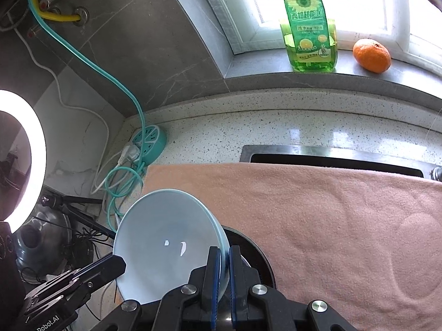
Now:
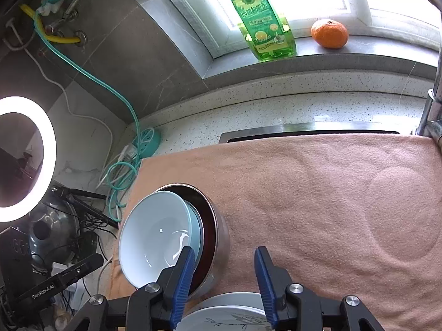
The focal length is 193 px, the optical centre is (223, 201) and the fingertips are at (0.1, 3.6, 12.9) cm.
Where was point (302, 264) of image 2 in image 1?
[336, 305]
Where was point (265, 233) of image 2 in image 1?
[303, 274]
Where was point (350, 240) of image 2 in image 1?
[378, 284]
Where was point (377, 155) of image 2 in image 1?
[406, 200]
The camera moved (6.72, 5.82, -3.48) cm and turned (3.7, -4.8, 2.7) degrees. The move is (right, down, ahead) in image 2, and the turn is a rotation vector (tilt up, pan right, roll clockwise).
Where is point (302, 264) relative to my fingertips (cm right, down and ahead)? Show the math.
In image 1: (336, 305)
Lens distortion: too large to triangulate
Estimated depth: about 19.1 cm
Right of the camera: about 8.6 cm
Down from the camera: about 6.9 cm
Offset = (right, down, depth) - fingertips = (8.6, 6.9, 19.1) - (0.1, 3.6, 12.9) = (8.5, 3.3, 6.2) cm
Is that point where the fingertips would close? no
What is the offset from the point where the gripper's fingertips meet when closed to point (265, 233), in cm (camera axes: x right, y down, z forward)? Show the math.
In image 1: (303, 274)
Lens distortion: too large to triangulate
Estimated depth: about 22.7 cm
Right of the camera: about 5.1 cm
Down from the camera: about 3.9 cm
Offset = (right, down, depth) - fingertips = (5.1, 3.9, 22.7) - (0.1, 3.6, 12.9) = (5.0, 0.3, 9.8) cm
Is that point where the fingertips would close? no
